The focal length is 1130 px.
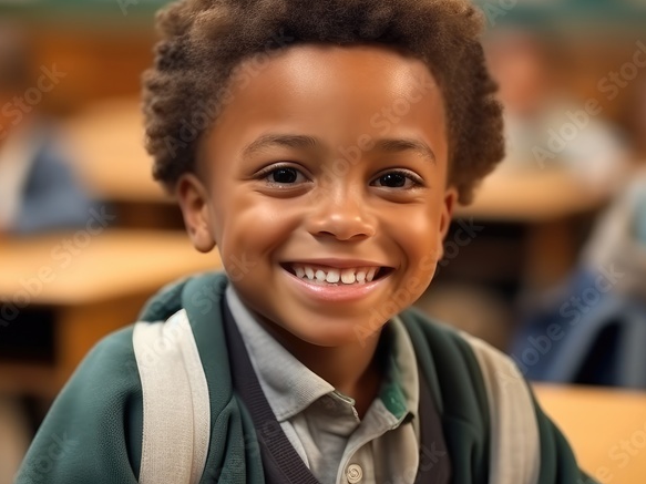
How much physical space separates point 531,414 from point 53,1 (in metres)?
6.13

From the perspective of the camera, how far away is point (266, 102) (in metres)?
0.98

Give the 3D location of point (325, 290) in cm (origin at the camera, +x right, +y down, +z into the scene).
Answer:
(0, 4, 97)

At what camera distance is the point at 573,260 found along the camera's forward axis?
4.21 m

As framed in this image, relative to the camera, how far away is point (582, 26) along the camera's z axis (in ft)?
20.0

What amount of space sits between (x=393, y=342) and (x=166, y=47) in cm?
37

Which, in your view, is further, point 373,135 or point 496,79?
point 496,79

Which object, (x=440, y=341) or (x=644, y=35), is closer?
(x=440, y=341)

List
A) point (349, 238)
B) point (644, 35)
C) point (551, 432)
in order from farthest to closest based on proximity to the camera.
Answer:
point (644, 35) > point (551, 432) > point (349, 238)

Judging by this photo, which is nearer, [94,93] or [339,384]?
[339,384]

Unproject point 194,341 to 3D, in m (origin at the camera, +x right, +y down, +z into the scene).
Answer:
(-0.12, 0.09, 1.03)

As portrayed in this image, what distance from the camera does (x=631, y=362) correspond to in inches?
86.7

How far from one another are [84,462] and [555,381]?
1.51 meters

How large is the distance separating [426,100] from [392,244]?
0.13 m

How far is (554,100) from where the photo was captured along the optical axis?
5.20 m

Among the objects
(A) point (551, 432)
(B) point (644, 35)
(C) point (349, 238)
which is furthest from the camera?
(B) point (644, 35)

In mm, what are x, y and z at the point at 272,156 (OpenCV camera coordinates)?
(-44, -73, 967)

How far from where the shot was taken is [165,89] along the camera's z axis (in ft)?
3.55

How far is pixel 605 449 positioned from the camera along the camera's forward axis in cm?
140

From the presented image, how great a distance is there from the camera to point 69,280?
2506mm

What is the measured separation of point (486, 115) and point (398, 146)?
0.20 metres

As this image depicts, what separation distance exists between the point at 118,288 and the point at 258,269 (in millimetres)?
1511

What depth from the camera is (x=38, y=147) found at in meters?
3.44
